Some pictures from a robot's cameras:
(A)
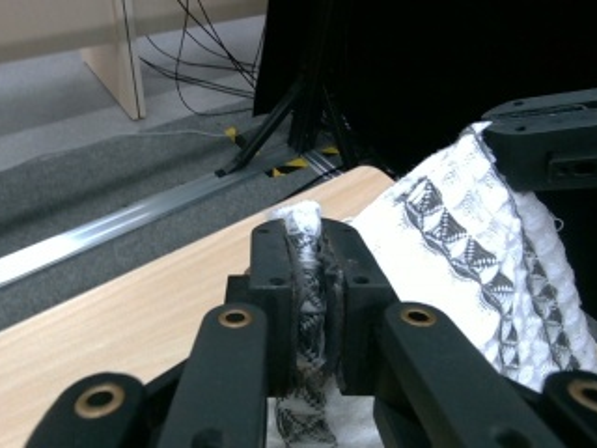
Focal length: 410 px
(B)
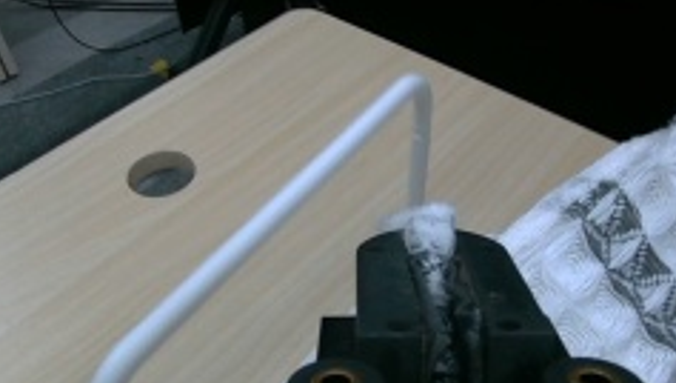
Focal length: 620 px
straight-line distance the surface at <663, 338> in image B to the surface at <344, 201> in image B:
34.4 centimetres.
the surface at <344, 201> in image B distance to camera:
44.3 centimetres.
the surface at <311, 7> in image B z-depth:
145.9 centimetres.
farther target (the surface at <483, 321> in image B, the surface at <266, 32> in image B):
The surface at <266, 32> in image B.
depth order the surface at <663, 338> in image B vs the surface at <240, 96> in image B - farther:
The surface at <240, 96> in image B.
